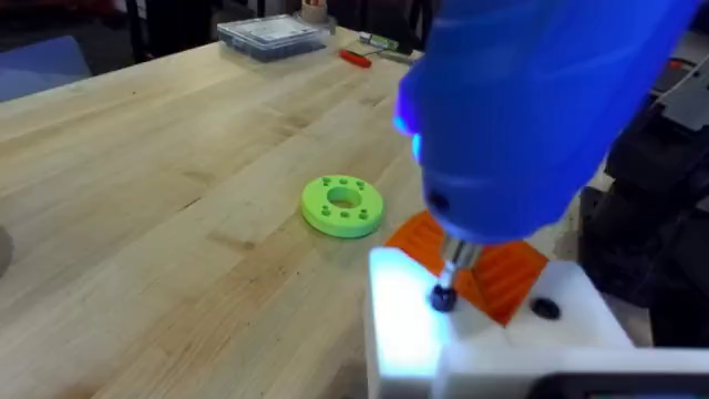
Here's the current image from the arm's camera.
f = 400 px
Question: Can you estimate how wide the bright-green disc actually is?
Answer: ~88 millimeters

